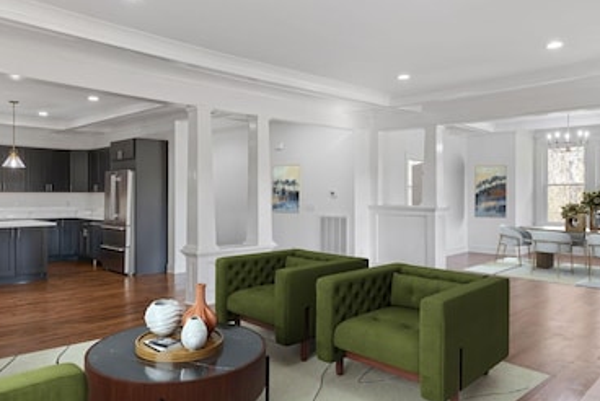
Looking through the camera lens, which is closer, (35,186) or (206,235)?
(206,235)

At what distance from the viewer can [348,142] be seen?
8.20 metres

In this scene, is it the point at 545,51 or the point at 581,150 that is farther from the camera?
the point at 581,150

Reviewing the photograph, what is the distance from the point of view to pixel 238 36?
4.30 m

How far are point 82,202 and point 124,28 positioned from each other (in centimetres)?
664

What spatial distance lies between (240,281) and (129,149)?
4.33 metres

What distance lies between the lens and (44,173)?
30.2ft

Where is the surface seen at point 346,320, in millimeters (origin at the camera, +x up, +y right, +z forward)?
(-837, 322, 3573)

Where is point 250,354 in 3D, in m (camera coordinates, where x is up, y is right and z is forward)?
(-0.87, -0.29, 2.88)

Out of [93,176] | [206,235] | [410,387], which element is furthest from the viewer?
[93,176]

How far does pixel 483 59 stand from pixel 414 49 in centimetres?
87

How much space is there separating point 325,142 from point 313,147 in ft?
0.74

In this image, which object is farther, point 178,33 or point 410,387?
point 178,33

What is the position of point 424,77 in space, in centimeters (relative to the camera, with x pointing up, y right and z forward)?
(146, 147, 599)

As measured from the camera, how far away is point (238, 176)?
963 cm

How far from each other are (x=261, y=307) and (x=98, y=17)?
2.60 m

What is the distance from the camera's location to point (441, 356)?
2.88 metres

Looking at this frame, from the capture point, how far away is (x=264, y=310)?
4099 millimetres

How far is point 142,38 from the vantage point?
13.9 ft

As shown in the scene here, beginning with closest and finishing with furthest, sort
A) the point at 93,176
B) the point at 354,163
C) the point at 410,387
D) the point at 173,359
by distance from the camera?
the point at 173,359 → the point at 410,387 → the point at 354,163 → the point at 93,176

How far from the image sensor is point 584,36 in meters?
4.36

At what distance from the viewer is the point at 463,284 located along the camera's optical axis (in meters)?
3.61

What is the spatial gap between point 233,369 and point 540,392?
2.11 meters
